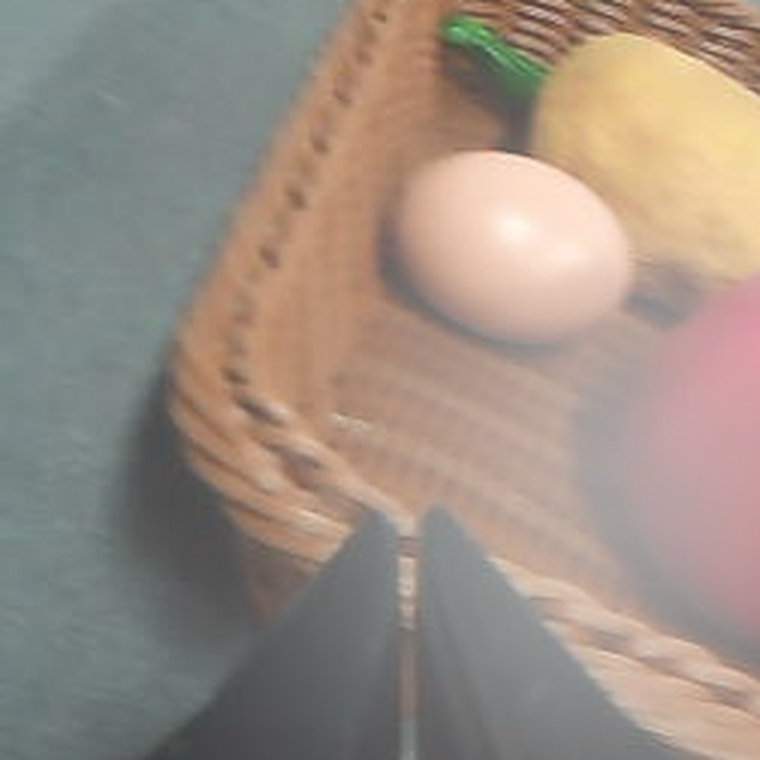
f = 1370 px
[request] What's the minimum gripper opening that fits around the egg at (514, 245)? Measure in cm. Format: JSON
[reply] {"result_cm": 4}
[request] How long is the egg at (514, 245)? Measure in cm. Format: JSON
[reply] {"result_cm": 6}
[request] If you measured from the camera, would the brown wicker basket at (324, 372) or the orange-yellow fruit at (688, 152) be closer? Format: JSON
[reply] {"result": "brown wicker basket"}
